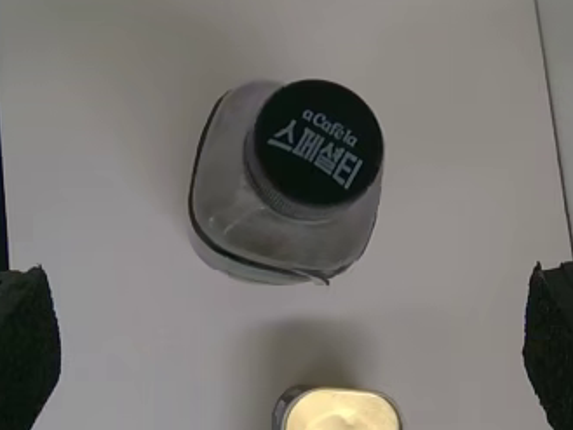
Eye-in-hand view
Can you estimate how far the point at [195, 227] is from the point at [570, 322] in inches? Roughly is fine.
Approx. 7 inches

Identify the one closer to the camera: the point at [530, 157] or the point at [195, 227].
The point at [195, 227]

how far the point at [56, 56] from the point at [530, 157]
Answer in inches. Roughly is fine.
Approx. 10 inches

Can you tell if the point at [425, 122] is more than 20 inches away from the camera? Return a boolean.
False

